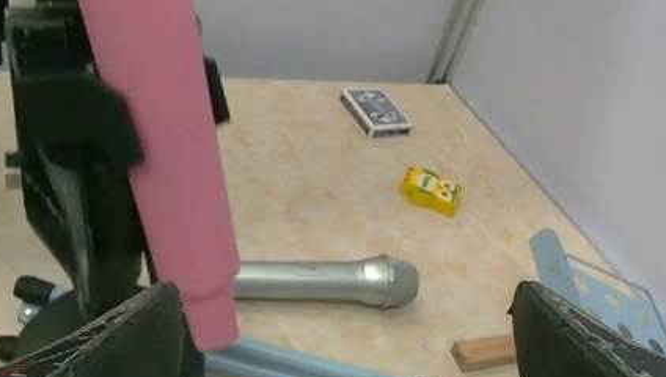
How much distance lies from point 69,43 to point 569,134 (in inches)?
29.07

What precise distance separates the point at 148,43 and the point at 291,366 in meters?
0.342

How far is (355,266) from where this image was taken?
0.624 m

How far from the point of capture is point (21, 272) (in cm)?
56.5

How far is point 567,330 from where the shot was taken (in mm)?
112

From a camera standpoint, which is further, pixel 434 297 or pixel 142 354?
pixel 434 297

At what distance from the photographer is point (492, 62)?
3.293 feet

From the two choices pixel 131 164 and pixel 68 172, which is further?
pixel 68 172

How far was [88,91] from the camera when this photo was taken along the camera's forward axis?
0.245 meters

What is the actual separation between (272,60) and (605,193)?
48.7 cm

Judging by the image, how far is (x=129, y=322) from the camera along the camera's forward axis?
11.6cm

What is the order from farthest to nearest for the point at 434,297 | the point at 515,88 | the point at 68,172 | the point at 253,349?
the point at 515,88
the point at 434,297
the point at 253,349
the point at 68,172

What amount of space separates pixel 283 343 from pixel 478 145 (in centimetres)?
47.6

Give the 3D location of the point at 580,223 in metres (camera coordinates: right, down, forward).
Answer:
(0.325, 0.046, 0.874)

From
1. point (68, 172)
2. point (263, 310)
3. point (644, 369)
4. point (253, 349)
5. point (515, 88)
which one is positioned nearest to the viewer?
point (644, 369)

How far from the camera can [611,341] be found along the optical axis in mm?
105

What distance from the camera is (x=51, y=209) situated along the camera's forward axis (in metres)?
0.307

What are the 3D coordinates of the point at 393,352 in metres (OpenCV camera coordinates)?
(0.054, 0.147, 0.604)

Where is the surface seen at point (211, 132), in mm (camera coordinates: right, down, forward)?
(-43, -20, 243)

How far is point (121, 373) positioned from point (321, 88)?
847 mm

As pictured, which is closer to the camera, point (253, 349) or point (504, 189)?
point (253, 349)

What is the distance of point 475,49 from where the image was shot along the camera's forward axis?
103.5 centimetres

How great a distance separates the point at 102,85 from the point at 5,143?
510 mm
